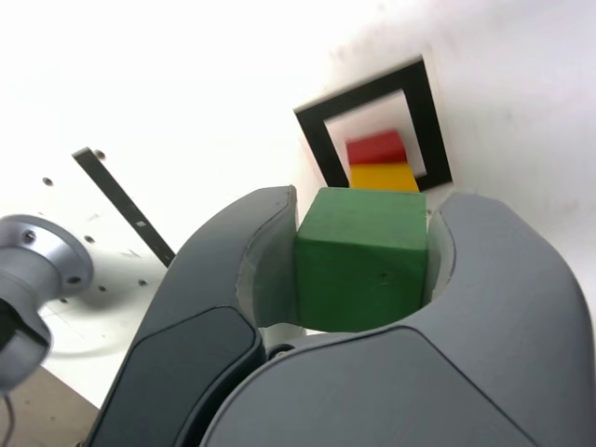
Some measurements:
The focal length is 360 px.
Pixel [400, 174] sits 23.5 cm from the camera.
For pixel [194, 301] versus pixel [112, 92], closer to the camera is pixel [194, 301].
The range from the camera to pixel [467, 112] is 26.7 cm.
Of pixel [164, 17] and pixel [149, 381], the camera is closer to pixel [149, 381].
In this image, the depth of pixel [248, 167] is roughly 30.4 cm.
